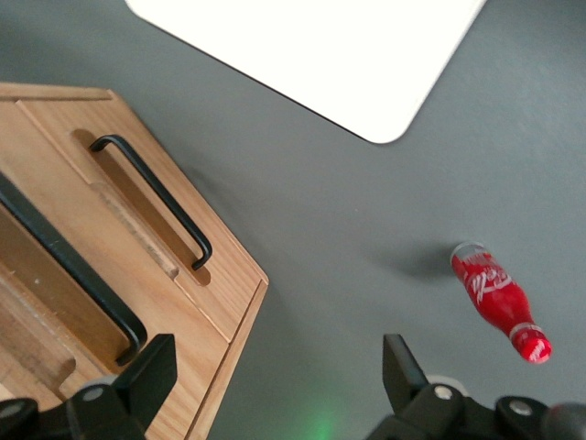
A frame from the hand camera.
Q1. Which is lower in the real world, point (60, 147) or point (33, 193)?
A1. point (60, 147)

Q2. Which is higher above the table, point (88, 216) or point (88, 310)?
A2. point (88, 310)

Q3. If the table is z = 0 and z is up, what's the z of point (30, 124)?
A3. 17.5 cm

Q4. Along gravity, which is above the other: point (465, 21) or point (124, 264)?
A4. point (124, 264)

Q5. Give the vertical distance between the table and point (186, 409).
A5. 26.9 cm

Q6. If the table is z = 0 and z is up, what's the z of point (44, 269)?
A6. 28.0 cm

